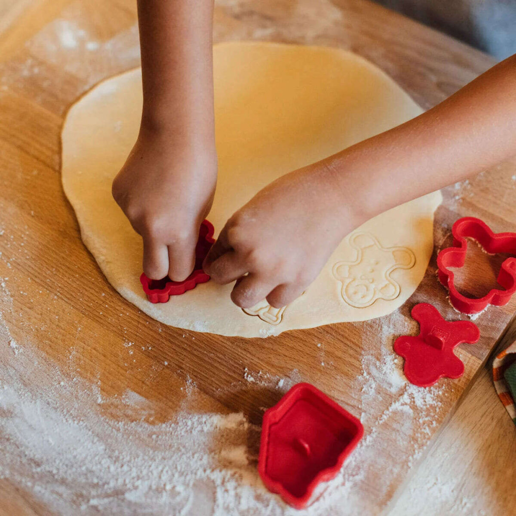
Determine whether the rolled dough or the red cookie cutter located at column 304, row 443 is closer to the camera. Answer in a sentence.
The red cookie cutter is closer.
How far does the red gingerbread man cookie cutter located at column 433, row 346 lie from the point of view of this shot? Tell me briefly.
54.2 cm, roughly.
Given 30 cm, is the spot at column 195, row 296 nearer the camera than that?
no
